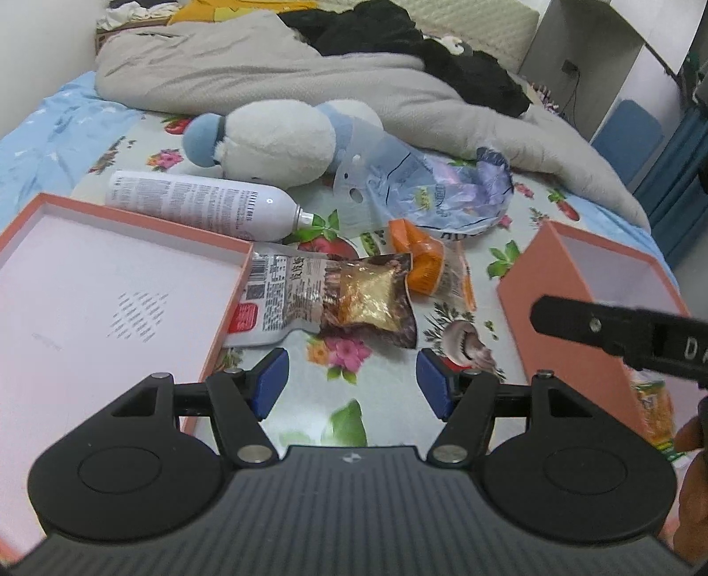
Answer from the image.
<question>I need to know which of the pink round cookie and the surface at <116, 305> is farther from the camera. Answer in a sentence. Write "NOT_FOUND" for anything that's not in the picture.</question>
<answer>NOT_FOUND</answer>
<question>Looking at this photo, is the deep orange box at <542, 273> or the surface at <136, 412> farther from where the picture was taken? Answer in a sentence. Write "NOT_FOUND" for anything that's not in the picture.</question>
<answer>The deep orange box at <542, 273> is the more distant one.</answer>
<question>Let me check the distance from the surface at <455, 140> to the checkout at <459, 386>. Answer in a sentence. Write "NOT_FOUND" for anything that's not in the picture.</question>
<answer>NOT_FOUND</answer>
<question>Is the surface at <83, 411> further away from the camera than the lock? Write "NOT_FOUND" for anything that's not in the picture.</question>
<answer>NOT_FOUND</answer>
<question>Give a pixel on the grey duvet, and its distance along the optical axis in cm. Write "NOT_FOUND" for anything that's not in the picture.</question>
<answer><265, 75>, 47.1 centimetres</answer>
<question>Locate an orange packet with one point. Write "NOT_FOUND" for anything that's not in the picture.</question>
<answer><424, 263></answer>
